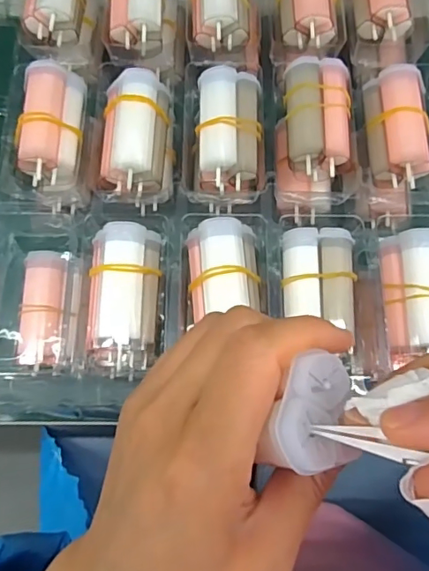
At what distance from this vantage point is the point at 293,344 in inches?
6.24

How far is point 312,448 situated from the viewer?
6.03 inches

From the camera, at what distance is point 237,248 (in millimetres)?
254

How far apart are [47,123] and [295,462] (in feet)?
0.71

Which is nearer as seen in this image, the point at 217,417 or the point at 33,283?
the point at 217,417

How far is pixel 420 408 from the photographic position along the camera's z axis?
0.13 metres

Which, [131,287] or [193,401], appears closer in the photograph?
[193,401]

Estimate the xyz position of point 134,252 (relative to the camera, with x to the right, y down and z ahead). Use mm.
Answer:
(-41, -17, 255)

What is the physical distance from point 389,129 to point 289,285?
108mm

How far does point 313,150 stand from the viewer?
27.0cm

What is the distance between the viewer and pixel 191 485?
5.68 inches

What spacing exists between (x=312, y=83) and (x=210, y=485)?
8.85 inches

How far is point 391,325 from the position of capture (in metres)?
0.26

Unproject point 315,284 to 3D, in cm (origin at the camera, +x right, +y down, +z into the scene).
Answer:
(5.1, -0.1, 25.1)

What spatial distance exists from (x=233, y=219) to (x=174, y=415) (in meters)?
0.13

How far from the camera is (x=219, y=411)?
149mm

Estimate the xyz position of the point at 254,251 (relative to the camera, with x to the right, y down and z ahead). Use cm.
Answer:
(2.2, -1.9, 26.9)

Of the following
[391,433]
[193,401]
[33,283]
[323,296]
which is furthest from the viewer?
[33,283]

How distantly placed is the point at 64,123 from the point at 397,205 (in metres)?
0.20

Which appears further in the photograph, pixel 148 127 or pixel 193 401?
pixel 148 127

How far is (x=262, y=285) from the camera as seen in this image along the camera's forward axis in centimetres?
26.6

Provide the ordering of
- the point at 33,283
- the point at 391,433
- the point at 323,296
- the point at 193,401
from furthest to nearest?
the point at 33,283, the point at 323,296, the point at 193,401, the point at 391,433

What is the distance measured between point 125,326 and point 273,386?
0.12 m
